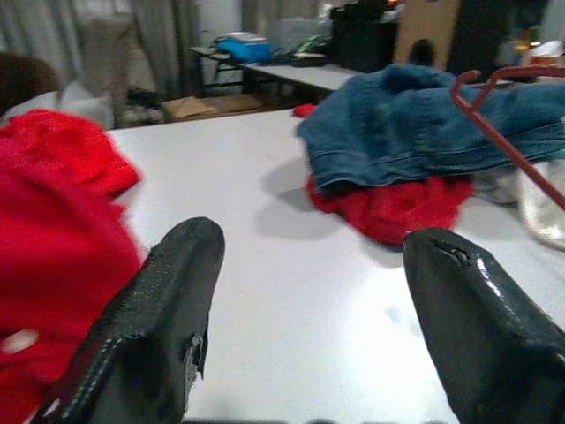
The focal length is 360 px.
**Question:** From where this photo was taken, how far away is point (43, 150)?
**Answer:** 43.3 cm.

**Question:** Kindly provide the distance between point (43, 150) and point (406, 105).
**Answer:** 43.7 cm.

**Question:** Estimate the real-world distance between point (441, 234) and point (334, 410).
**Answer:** 15.4 cm.

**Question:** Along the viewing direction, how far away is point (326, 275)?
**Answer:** 30.6 cm.

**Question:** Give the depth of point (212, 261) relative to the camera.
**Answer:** 9.0 cm.

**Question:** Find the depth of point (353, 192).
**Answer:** 40.6 cm.

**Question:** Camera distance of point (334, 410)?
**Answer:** 19.9 cm.

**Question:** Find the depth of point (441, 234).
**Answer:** 8.6 cm.

